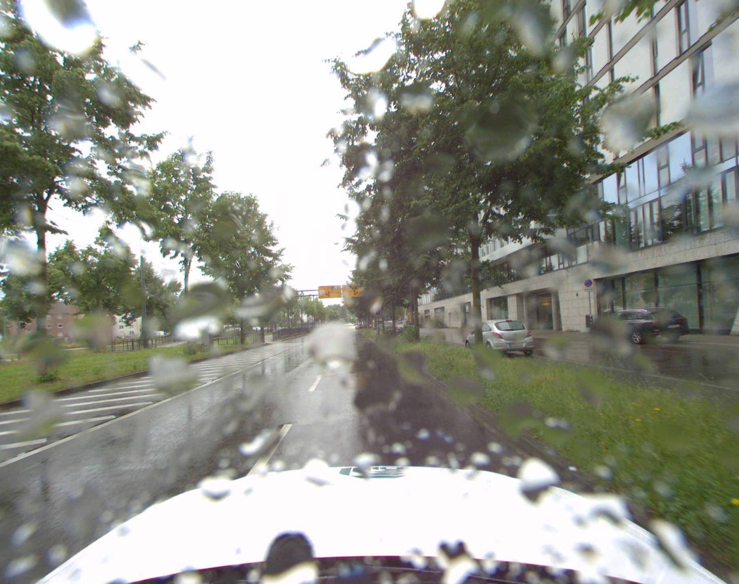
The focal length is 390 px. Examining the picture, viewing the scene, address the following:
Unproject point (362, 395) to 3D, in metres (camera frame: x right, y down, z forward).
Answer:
(-1.05, 14.46, 54.19)

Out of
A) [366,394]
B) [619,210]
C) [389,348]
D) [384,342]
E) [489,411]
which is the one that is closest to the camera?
[489,411]

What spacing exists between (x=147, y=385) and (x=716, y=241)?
23.4m

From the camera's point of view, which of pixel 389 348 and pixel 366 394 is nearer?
pixel 389 348

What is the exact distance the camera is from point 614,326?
60.0ft

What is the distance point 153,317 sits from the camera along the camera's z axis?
201ft

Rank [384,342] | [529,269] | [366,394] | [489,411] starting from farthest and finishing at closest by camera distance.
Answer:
[366,394], [529,269], [384,342], [489,411]

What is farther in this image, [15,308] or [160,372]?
[15,308]

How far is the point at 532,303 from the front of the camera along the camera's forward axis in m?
39.4

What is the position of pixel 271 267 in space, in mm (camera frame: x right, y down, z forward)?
(-7407, -1764, 29398)

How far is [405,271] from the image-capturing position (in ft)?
77.3

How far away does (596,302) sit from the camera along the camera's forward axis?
2643 centimetres

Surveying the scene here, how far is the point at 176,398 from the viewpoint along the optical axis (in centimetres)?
844

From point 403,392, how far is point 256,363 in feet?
33.2

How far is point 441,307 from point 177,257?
173 feet

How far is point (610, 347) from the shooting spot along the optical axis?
54.1 feet

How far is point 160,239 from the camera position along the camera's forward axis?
1875 centimetres

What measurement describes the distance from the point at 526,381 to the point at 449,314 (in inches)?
2310

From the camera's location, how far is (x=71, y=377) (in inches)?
447

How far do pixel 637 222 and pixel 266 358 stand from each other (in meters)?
22.0

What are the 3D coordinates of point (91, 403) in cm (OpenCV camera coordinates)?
(-590, 235, 810)

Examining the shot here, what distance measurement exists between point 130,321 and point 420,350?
58303mm

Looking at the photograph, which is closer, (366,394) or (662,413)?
(662,413)
